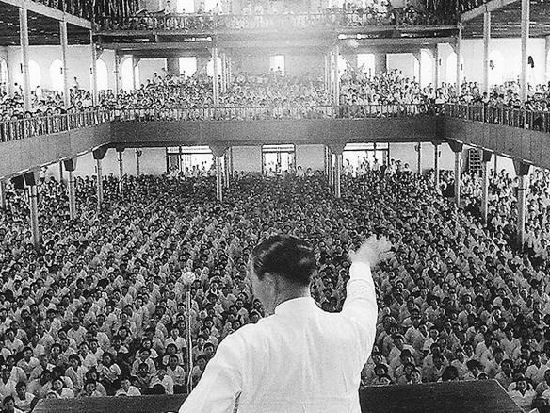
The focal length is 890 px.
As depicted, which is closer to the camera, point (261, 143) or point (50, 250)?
point (50, 250)

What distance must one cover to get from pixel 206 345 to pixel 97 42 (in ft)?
90.2

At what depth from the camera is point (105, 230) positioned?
87.9 feet

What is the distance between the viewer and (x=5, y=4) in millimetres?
28193

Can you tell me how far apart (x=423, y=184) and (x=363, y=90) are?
657 centimetres

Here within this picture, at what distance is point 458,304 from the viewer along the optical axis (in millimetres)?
16827

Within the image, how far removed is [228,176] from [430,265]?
2068 cm

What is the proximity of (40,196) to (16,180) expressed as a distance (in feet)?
18.8

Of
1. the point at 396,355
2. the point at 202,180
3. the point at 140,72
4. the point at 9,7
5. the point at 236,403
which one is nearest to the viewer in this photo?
the point at 236,403

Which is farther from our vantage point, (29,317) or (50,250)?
(50,250)

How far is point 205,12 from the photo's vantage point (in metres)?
39.6

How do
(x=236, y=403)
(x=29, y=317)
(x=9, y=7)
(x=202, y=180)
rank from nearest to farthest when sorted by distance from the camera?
(x=236, y=403) → (x=29, y=317) → (x=9, y=7) → (x=202, y=180)

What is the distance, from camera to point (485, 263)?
20.0 meters

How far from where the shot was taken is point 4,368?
12.5 metres

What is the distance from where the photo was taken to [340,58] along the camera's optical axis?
157 feet

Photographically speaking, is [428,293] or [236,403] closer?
[236,403]

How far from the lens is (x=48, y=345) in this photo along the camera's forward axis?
14058mm

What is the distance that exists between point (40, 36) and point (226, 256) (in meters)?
25.2

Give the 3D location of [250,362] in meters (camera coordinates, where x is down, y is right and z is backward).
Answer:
(0.60, -0.10, -3.44)

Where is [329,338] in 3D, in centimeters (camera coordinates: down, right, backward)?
(55, 23, -368)

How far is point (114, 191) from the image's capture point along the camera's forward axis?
37.8 metres

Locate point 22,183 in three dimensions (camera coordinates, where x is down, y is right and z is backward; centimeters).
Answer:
(-74, -807, -2839)

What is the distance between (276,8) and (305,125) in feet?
47.4
